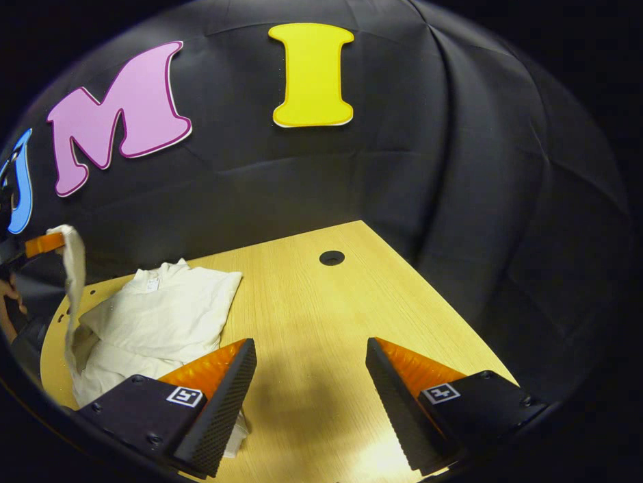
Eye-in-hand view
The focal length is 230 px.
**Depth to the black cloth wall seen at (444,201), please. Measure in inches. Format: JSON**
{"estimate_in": 21.4}

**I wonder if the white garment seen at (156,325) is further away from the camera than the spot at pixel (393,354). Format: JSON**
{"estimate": true}

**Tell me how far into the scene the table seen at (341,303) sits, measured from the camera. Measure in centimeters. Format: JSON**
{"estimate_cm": 36.2}

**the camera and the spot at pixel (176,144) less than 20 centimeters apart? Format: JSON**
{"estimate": false}

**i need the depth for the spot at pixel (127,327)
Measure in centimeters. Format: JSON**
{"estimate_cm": 29.2}

